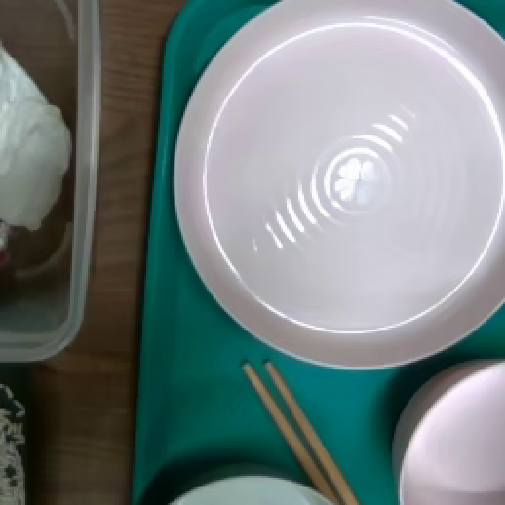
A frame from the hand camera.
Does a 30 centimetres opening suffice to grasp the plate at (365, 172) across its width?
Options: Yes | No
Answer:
Yes
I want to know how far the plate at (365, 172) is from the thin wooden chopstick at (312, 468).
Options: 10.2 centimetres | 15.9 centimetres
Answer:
15.9 centimetres
